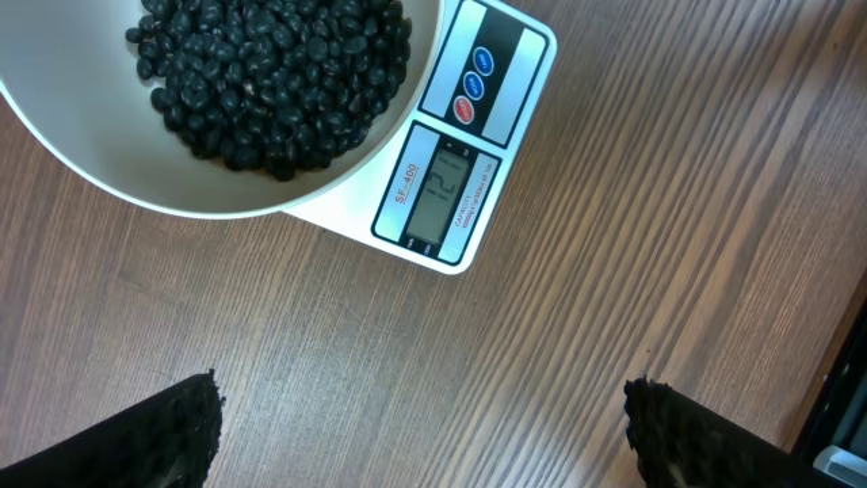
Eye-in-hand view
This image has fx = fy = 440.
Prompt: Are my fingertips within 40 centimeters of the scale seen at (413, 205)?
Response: Yes.

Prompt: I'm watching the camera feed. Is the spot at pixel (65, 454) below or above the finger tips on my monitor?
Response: Below.

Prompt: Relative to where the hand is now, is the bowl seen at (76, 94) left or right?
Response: Left.

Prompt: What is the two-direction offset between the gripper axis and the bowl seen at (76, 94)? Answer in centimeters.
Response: Left: 14.8 centimeters and up: 4.9 centimeters.

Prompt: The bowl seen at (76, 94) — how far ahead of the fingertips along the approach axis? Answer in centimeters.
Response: Roughly 11.8 centimeters.

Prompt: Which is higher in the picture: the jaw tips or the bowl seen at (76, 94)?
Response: The bowl seen at (76, 94).

